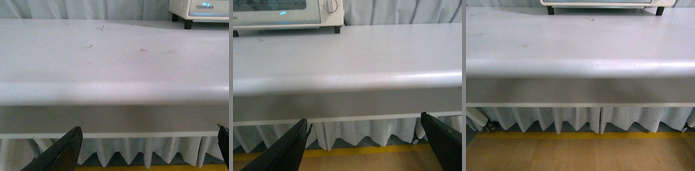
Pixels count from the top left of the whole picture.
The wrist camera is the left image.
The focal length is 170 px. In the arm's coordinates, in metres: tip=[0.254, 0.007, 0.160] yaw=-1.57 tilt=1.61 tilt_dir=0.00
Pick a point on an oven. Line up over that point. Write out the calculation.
Oven: at (180, 2)
Spot straight below the gripper: (143, 160)
Gap right in the picture ≈ 0.121 m
Gap up in the picture ≈ 0.423 m
Picture right, in the arm's axes = (cos(yaw), sin(yaw)) = (cos(-1.57), sin(-1.57)) = (0.001, -1.000)
Picture up, in the arm's axes = (-sin(yaw), cos(yaw)) = (1.000, 0.001)
Move = gap right × picture right + gap up × picture up = 0.121 × (0.001, -1.000) + 0.423 × (1.000, 0.001) = (0.423, -0.121) m
New position = tip + move = (0.254, 0.007) + (0.423, -0.121) = (0.677, -0.114) m
Distance to move = √(0.423² + (-0.121)²) = 0.440 m
Lined up already (within 0.02 m)? 0.440 ≥ 0.02, so no
